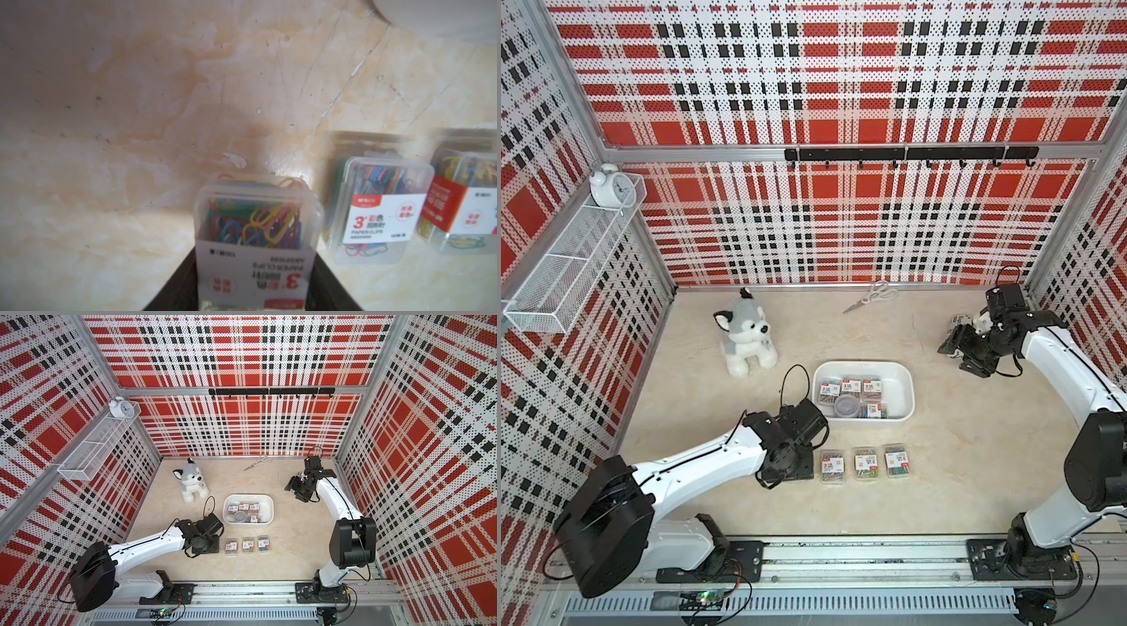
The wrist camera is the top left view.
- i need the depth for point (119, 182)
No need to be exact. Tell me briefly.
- 0.11 m or so.
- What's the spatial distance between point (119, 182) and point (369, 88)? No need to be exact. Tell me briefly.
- Somewhere around 0.17 m.
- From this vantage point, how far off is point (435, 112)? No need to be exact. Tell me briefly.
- It's 0.12 m away.
